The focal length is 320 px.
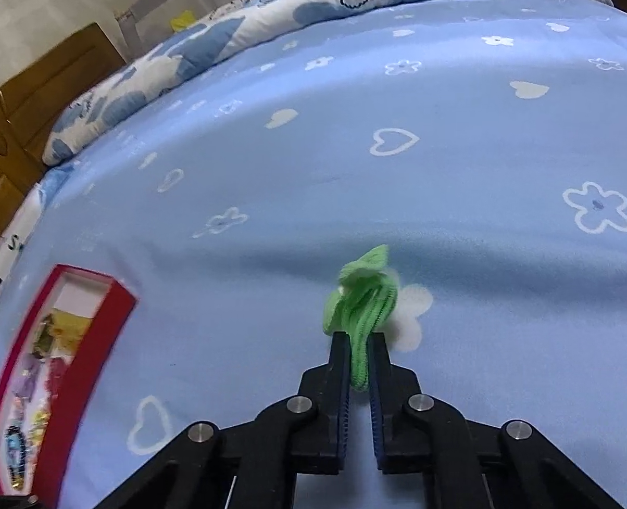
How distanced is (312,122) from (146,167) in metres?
0.277

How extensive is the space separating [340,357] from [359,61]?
1.250 feet

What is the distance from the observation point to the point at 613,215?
112 millimetres

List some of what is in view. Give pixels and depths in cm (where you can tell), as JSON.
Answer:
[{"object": "tray", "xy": [109, 319], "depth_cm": 20.6}, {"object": "green hair tie", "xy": [361, 296]}]

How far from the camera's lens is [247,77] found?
505mm

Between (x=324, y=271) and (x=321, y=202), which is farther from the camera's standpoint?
(x=321, y=202)

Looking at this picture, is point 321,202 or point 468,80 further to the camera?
point 468,80

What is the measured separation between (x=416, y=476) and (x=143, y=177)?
44.6 centimetres

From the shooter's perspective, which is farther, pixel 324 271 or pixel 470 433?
pixel 324 271

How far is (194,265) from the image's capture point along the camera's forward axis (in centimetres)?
21.9

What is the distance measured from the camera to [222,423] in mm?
136

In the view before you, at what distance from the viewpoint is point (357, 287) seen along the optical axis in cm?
13.2

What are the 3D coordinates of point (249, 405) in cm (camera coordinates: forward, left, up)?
(13.7, 3.2, -7.0)

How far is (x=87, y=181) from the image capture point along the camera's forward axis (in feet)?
1.951

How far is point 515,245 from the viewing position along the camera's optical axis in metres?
0.128

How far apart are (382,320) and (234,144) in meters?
0.269

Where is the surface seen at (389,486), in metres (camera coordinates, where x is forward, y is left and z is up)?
(0.091, -0.025, -0.084)

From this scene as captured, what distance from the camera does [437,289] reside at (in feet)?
0.443
